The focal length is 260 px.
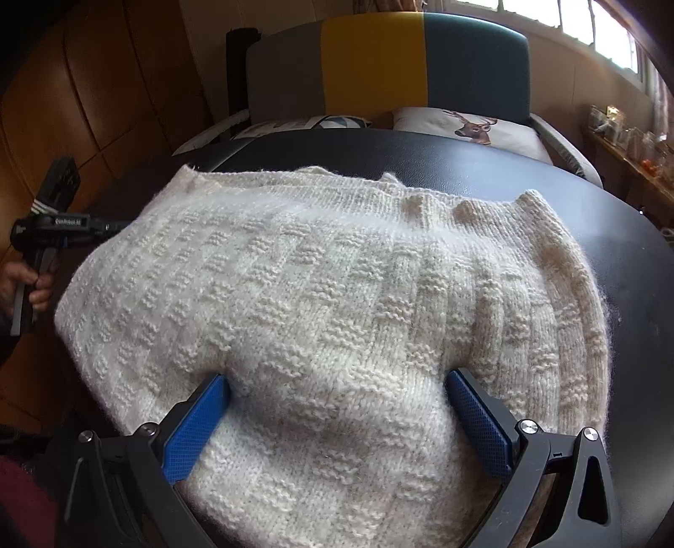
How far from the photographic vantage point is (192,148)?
0.72m

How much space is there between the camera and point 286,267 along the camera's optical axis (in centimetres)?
14.3

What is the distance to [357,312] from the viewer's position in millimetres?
123

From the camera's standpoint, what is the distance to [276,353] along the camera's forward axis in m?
0.11

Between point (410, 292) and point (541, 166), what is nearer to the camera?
point (410, 292)

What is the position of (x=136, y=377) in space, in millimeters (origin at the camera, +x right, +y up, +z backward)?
(-117, -48, -116)

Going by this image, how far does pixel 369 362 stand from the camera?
106mm

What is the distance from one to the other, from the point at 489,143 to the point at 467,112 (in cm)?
24.0

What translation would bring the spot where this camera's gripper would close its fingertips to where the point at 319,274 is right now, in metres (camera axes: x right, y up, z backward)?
(-0.009, 0.048, -0.010)

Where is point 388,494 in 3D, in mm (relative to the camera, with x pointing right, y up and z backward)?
(20, -75, -77)

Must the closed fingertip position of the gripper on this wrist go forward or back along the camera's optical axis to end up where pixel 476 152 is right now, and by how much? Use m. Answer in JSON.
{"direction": "forward", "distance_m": 0.175}

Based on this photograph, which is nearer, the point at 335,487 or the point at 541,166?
the point at 335,487

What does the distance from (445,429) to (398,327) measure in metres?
0.05

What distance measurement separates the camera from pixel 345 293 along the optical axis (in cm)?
13.0

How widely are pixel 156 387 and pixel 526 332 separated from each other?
0.20 m

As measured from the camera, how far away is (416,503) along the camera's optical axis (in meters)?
0.07

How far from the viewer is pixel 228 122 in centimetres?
83.2

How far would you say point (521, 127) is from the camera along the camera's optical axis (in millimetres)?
525

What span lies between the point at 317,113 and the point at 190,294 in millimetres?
983

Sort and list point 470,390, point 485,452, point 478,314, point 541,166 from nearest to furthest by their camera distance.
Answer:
point 485,452
point 470,390
point 478,314
point 541,166

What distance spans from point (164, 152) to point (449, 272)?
1502mm

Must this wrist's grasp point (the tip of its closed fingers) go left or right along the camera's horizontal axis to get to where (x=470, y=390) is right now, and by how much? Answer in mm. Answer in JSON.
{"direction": "right", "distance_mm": 53}

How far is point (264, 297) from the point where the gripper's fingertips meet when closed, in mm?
51

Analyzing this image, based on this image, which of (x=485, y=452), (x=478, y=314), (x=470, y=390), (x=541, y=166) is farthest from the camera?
(x=541, y=166)

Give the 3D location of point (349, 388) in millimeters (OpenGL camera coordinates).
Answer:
(6, -36, -97)

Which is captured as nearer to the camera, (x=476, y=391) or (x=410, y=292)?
(x=476, y=391)

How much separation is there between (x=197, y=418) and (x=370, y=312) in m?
0.09
